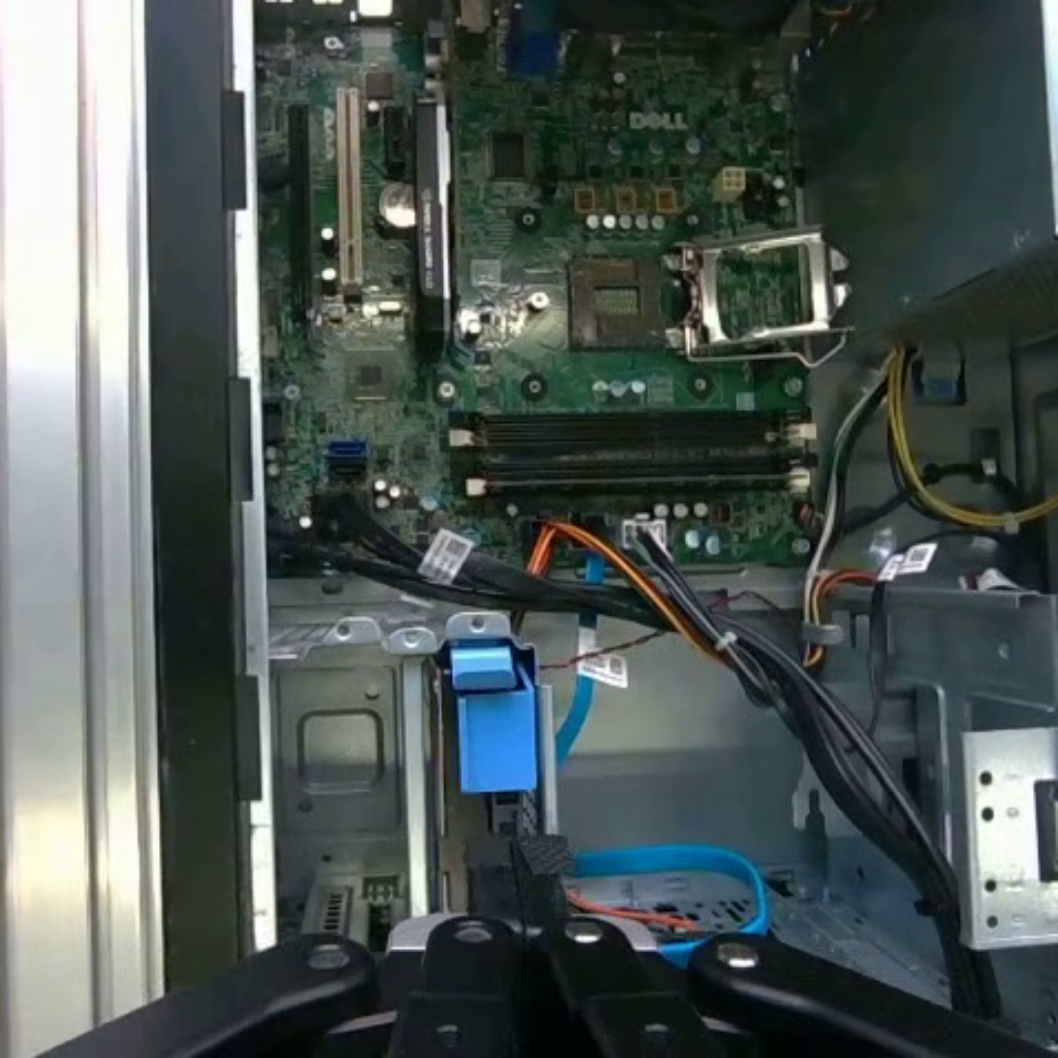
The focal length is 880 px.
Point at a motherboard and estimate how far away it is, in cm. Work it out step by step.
Position in the image: (477, 209)
Opposite edges: (534, 49), (534, 535)
Apparent size = 535 - 49 = 486 px
Physical size ≈ 21.6 cm
Distance from the camera = focal length · physical size / apparent size = 880 · 21.6 / 486 = 39.1 cm
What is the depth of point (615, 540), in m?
0.37
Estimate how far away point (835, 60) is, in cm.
37.7
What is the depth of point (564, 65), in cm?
39.3
